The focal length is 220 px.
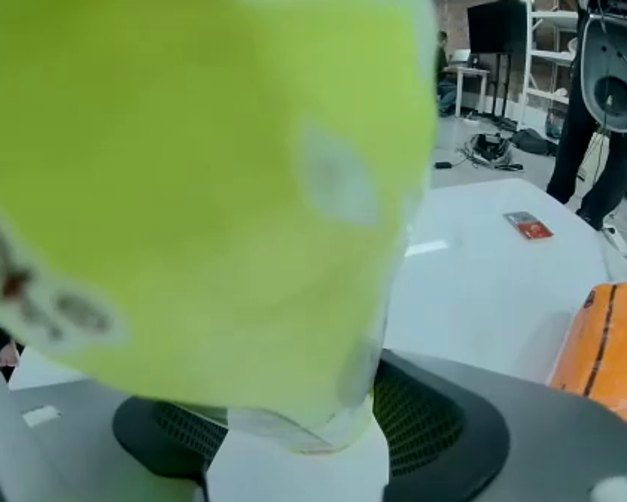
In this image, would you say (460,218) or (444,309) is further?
(460,218)

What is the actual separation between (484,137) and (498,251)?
202.6 centimetres

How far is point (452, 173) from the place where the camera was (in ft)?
4.42

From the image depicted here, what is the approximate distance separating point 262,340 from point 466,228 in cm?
34.1

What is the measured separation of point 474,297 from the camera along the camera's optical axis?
0.703 feet

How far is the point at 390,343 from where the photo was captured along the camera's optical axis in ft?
0.64

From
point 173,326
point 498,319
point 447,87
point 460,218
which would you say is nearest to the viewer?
point 173,326

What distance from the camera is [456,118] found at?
2.65m

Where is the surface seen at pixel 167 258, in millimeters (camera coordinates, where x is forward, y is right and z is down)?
(46, -33, 2)

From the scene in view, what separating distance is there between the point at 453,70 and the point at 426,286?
12.891 feet

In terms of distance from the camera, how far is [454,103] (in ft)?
8.92

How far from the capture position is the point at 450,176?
4.314 ft

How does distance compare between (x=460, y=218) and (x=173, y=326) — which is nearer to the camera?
(x=173, y=326)

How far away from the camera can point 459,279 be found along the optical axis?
0.23m

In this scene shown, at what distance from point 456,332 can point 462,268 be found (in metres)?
0.09

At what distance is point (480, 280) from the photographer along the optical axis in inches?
8.95

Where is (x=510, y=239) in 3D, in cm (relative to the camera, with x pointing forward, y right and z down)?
(26.5, 28.2, -1.4)
